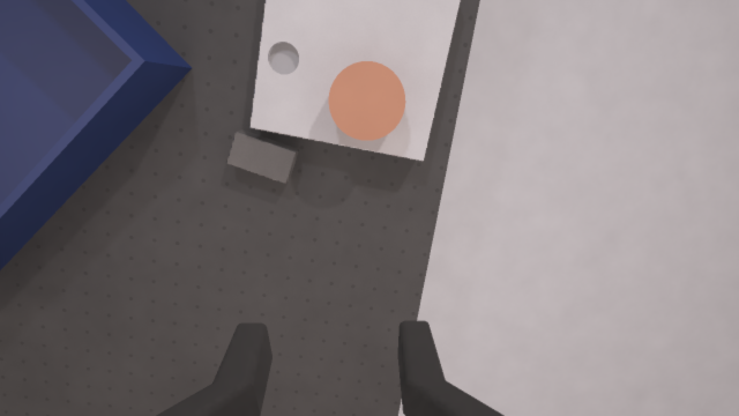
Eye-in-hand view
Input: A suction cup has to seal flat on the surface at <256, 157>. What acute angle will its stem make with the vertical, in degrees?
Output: 0°
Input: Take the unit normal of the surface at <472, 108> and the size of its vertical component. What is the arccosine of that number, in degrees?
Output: 0°
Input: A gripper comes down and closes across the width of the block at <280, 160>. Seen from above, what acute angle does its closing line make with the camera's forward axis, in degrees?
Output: 20°
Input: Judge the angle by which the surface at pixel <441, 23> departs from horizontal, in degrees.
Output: 0°
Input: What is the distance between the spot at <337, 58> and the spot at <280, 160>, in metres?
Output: 0.08 m
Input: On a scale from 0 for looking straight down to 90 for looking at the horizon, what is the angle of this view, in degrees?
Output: 15°
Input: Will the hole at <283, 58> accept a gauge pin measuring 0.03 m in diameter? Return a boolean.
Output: false
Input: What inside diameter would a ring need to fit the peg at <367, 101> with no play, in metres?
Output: 0.04 m
